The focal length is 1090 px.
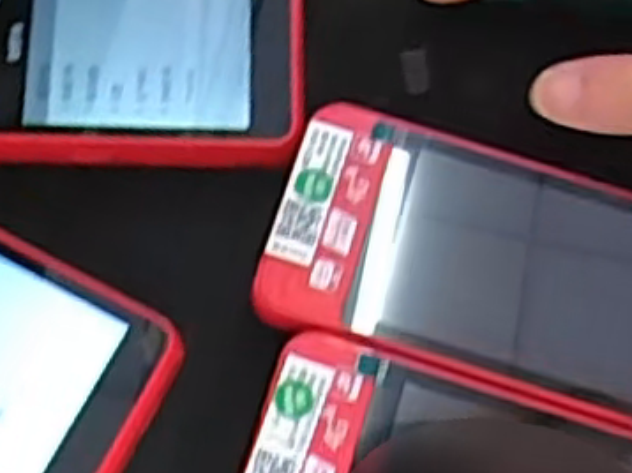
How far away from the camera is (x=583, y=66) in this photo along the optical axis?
0.939ft

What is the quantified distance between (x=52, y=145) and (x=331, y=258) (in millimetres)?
82

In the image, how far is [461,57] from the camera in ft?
1.075

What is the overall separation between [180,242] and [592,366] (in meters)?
0.118

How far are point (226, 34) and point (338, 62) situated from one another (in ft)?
0.117

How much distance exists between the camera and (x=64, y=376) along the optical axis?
27.2cm

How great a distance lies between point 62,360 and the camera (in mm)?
274

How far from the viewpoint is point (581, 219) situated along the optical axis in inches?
11.72

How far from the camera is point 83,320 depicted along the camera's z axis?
277mm

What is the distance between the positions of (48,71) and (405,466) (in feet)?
0.536

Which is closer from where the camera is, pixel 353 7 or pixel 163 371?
pixel 163 371

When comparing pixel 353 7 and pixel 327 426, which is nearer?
pixel 327 426

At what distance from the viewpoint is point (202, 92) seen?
0.986ft

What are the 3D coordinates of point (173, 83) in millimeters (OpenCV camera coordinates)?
(-39, -42, 300)

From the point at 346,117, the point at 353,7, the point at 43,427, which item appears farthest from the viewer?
the point at 353,7

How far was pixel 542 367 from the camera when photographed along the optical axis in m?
0.306

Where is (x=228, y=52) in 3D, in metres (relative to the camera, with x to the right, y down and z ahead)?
(-0.025, -0.052, 0.306)

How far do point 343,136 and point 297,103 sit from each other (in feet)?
0.056

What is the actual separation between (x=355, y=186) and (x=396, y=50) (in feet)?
0.192

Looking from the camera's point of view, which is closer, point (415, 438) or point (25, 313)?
point (25, 313)

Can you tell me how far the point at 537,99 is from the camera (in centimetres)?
29.1

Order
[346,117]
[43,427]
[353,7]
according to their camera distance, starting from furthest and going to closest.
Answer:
[353,7]
[346,117]
[43,427]

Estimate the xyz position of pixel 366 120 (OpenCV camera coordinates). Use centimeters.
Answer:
(1.4, -3.1, 29.5)
